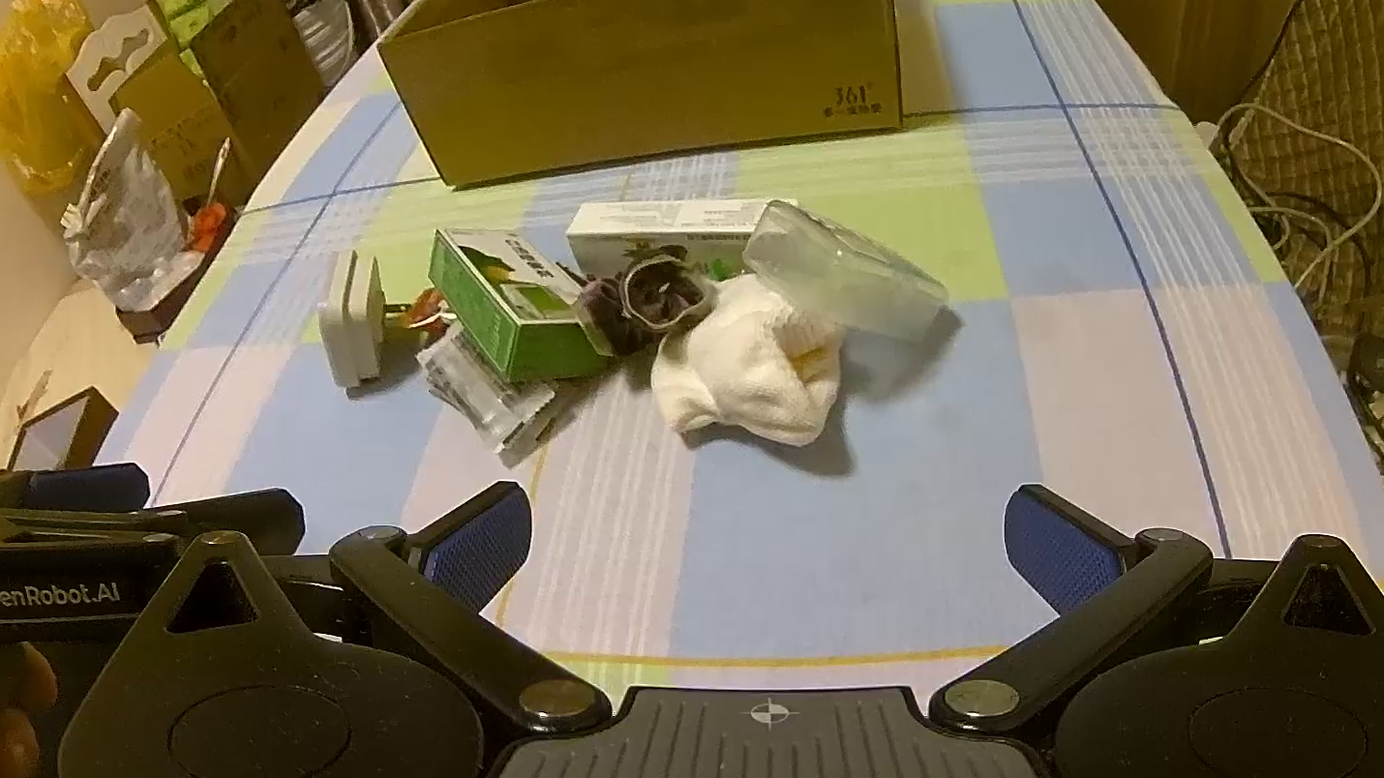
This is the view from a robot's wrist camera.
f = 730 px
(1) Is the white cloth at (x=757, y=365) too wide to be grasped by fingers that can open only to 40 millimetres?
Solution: yes
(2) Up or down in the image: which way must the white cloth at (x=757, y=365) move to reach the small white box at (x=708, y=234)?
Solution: up
